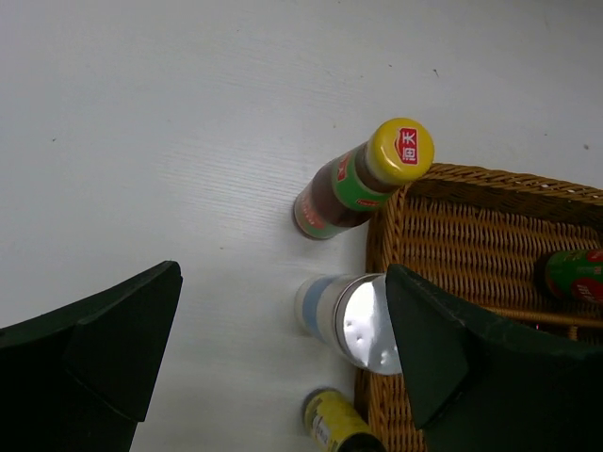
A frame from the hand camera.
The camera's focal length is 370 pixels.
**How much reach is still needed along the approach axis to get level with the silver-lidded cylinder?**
Measured along the approach axis, the fingertips are short of the silver-lidded cylinder by 1.8 centimeters.

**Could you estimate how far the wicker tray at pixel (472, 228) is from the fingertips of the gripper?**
The wicker tray sits 30.7 centimeters from the gripper's fingertips.

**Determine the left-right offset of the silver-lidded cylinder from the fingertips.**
Measured left/right from the fingertips, the silver-lidded cylinder sits 3.3 centimeters right.

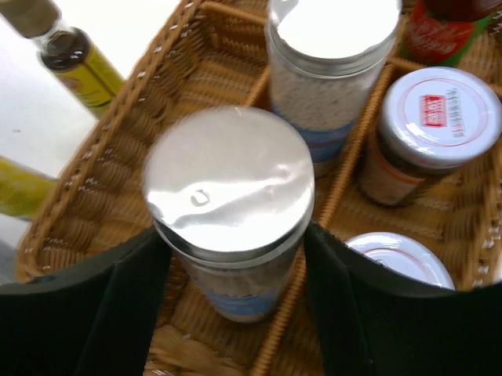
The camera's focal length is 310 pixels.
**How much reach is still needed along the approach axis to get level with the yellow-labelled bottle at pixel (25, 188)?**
Measured along the approach axis, the fingertips are short of the yellow-labelled bottle at pixel (25, 188) by 6.0 centimeters.

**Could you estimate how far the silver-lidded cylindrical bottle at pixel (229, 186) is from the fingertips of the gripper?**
The silver-lidded cylindrical bottle at pixel (229, 186) sits 5.6 centimeters from the gripper's fingertips.

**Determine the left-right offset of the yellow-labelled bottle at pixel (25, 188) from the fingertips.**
Measured left/right from the fingertips, the yellow-labelled bottle at pixel (25, 188) sits 16.0 centimeters left.

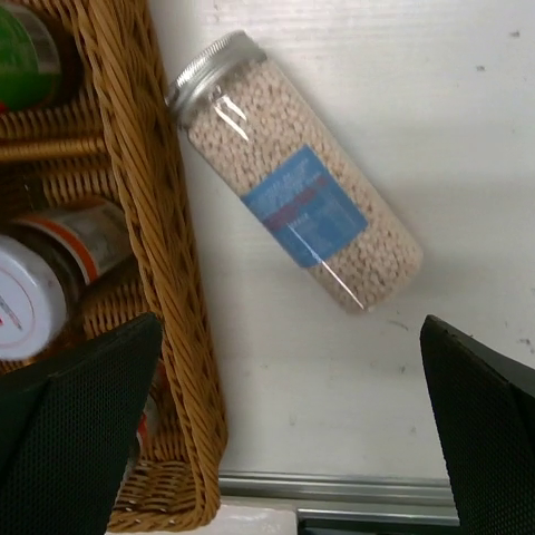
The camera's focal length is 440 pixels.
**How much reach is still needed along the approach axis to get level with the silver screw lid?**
Measured along the approach axis, the fingertips are short of the silver screw lid by 12.3 centimeters.

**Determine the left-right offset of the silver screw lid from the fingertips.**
Measured left/right from the fingertips, the silver screw lid sits 2.8 centimeters left.

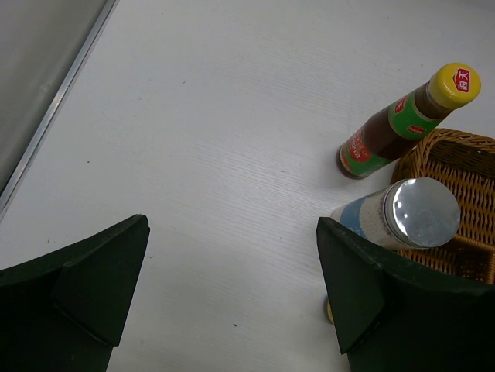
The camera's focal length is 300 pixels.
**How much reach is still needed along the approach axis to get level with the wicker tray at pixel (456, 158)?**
Measured along the approach axis, the fingertips are short of the wicker tray by 19.6 centimeters.

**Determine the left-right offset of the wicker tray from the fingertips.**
Measured left/right from the fingertips, the wicker tray sits 28.1 centimeters right.

